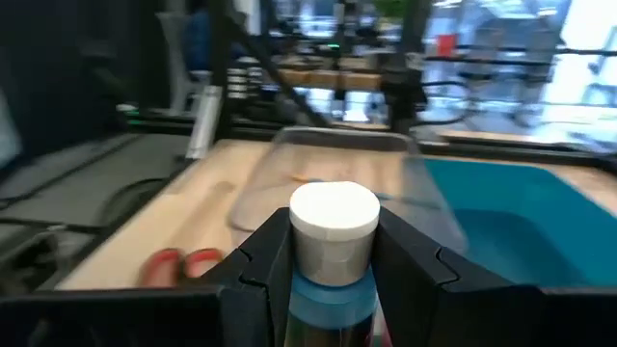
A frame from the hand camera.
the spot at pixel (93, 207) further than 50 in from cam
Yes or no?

Yes

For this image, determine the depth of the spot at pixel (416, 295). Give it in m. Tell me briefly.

The z-distance from the camera to the spot at pixel (416, 295) is 0.068 m.

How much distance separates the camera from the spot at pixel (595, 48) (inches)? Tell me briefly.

The depth of the spot at pixel (595, 48) is 148.9 in.

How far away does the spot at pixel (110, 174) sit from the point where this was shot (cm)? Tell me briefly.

The z-distance from the camera to the spot at pixel (110, 174) is 227.3 cm.

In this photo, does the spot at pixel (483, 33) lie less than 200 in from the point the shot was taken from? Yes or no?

Yes

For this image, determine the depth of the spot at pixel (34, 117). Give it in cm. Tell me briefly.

The camera sees the spot at pixel (34, 117) at a depth of 229.5 cm.

